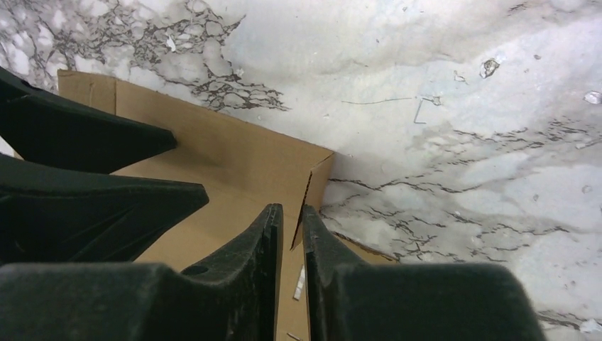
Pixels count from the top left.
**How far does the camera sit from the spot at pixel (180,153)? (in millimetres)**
215

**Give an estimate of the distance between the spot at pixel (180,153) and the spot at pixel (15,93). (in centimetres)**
8.9

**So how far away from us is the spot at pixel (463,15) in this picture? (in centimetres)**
13.6

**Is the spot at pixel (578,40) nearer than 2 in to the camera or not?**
no

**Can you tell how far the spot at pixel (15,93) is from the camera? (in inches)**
6.0

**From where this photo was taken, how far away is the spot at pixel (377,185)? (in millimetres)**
170

